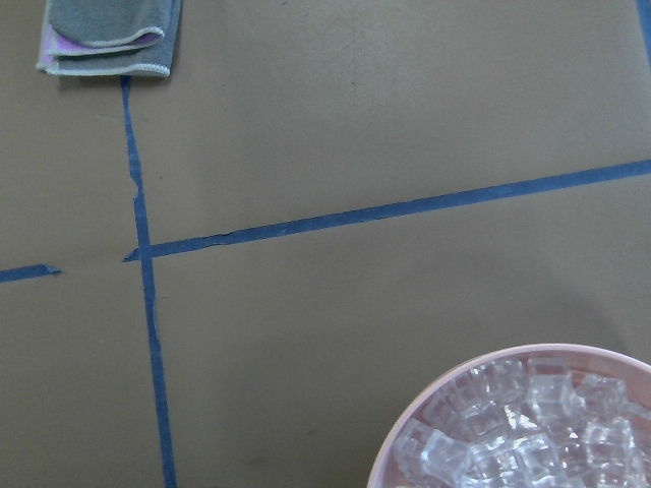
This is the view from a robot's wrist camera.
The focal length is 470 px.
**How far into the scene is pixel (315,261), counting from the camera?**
approx. 0.363 m

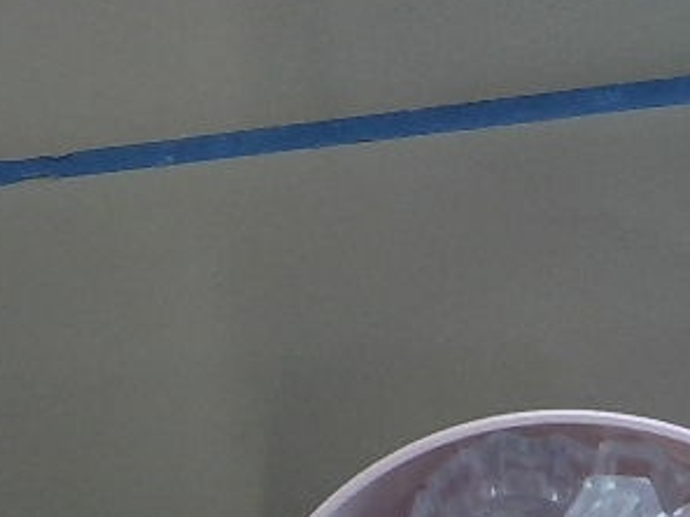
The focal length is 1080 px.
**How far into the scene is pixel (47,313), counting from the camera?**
approx. 0.434 m

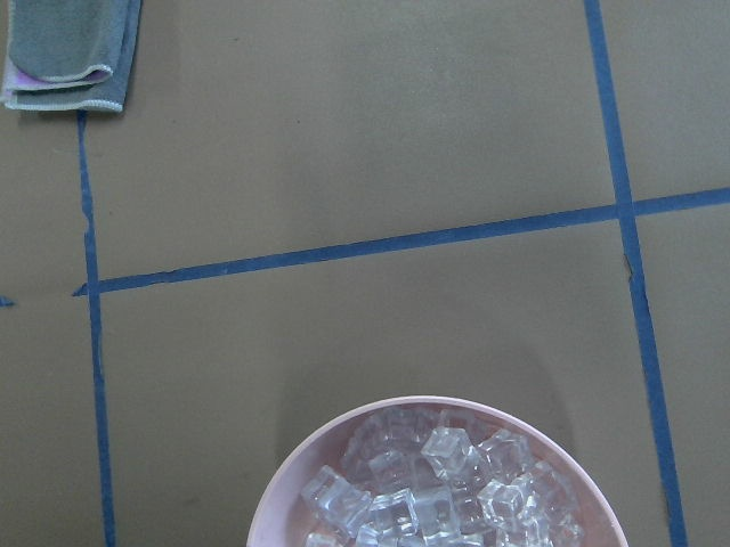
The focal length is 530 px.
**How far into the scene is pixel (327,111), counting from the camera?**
approx. 0.400 m

